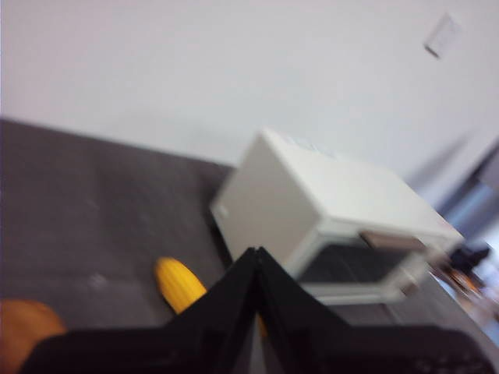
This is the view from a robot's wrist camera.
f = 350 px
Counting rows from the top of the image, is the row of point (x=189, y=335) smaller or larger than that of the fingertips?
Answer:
Larger
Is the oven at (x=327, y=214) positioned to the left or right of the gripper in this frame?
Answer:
Right
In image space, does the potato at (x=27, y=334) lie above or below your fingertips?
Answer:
Below
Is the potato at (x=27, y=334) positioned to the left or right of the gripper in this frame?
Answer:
Left
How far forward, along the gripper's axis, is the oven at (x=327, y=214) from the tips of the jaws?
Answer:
27 cm
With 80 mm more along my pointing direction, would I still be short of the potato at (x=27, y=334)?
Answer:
Yes
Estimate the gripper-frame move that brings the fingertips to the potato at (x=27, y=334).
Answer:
20 cm left, 15 cm down, 14 cm forward
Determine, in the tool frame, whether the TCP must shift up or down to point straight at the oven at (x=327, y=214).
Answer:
Down
